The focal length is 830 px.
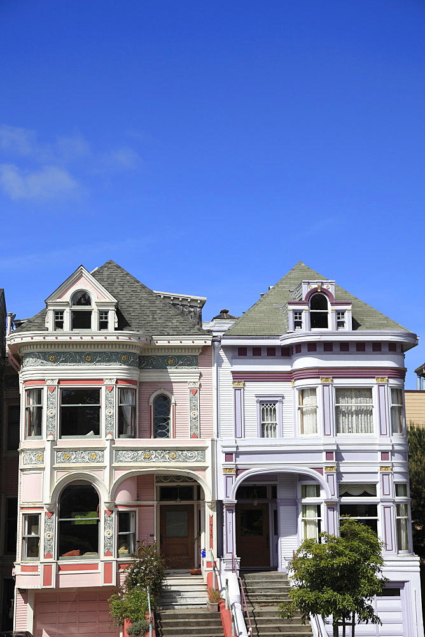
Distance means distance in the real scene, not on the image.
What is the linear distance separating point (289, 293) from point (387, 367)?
5.29 m

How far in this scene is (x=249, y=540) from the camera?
31594mm

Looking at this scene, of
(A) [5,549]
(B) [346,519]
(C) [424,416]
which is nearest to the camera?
(B) [346,519]

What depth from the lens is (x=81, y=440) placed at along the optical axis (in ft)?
96.8

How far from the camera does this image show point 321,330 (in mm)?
30766

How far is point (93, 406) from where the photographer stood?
30203 millimetres

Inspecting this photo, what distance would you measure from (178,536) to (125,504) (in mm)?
2965

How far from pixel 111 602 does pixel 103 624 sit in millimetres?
2085

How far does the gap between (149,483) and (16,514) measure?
20.3 ft

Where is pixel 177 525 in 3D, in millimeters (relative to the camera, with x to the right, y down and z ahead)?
(-1329, 7794, 31312)

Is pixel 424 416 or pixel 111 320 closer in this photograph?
pixel 111 320

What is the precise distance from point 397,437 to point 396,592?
17.8 feet

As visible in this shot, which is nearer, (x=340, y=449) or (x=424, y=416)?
(x=340, y=449)

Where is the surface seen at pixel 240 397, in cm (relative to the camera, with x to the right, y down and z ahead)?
(105, 297, 3142)

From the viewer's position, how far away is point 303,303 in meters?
31.6

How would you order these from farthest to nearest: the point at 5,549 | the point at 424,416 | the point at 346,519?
the point at 424,416
the point at 5,549
the point at 346,519

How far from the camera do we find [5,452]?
33.2 m

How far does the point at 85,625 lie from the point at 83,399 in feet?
25.8

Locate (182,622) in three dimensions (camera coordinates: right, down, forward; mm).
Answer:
(-951, 9768, 26750)

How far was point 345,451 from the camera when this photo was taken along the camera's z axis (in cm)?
3014

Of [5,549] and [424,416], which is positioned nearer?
[5,549]

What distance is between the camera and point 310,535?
29.8m

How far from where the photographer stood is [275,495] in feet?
104
